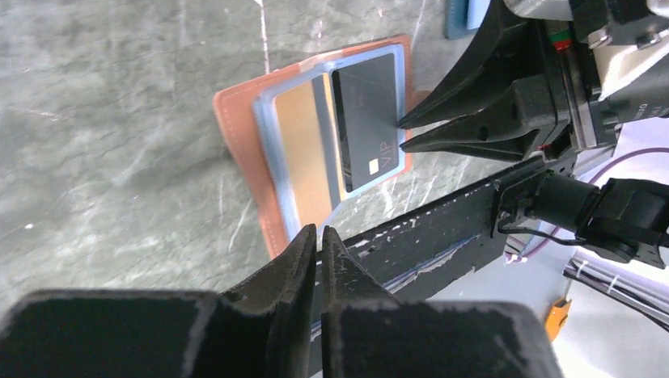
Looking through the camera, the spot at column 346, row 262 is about 10.1 cm away.
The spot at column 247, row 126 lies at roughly 19.5 cm from the camera.
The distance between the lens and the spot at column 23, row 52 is 13.4 cm.
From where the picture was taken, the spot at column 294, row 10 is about 19.1 cm away.
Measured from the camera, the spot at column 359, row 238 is 29.0 cm away.
